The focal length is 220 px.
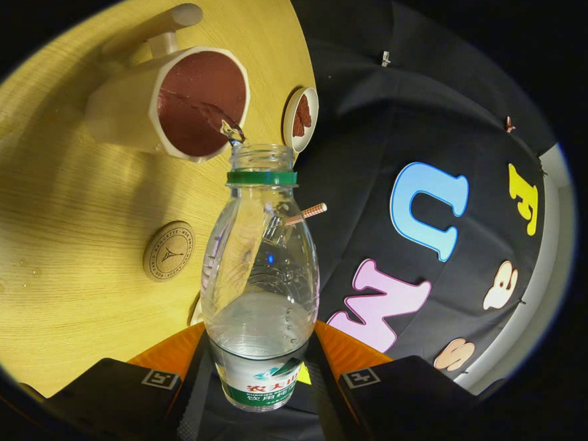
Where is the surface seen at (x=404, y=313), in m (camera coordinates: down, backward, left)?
(0.342, -0.600, -0.383)

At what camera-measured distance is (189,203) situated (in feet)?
0.868

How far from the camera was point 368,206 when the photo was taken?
655mm

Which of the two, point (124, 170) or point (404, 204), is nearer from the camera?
point (124, 170)

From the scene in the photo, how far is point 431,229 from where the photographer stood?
0.622 meters

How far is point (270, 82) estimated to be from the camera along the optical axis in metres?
0.367

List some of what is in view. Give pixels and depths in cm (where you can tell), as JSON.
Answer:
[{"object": "small dish", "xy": [300, 118], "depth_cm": 53.6}, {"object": "cup", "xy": [176, 105]}, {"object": "bench", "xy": [57, 204]}, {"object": "coaster", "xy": [168, 251], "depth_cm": 23.8}, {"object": "bottle", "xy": [260, 277], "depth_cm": 8.9}]

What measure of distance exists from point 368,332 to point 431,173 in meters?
0.660

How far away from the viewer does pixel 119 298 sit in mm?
172

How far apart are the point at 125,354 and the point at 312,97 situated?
2.644 feet

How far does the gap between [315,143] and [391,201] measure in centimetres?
34.0

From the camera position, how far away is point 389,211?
2.118 feet

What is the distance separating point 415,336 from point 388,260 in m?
0.365

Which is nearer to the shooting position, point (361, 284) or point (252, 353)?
point (252, 353)

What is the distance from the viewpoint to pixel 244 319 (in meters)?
0.089

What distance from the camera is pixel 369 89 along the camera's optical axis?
720 millimetres

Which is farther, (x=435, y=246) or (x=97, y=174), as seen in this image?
(x=435, y=246)

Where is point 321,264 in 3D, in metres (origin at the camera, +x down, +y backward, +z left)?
(0.151, -0.648, -0.087)
